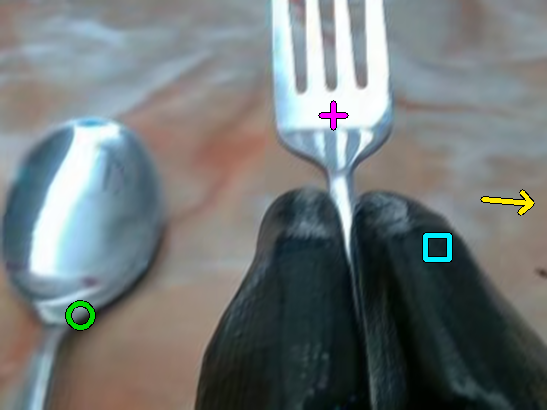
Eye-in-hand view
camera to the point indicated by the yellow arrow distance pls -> Approximately 16.3 centimetres
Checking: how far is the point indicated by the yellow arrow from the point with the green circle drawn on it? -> Approximately 12.1 centimetres
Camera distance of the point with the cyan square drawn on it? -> Approximately 7.3 centimetres
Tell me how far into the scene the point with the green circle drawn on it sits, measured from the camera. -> Approximately 13.6 centimetres
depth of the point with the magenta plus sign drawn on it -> Approximately 13.6 centimetres
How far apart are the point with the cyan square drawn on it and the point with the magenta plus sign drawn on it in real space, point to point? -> Approximately 6.8 centimetres
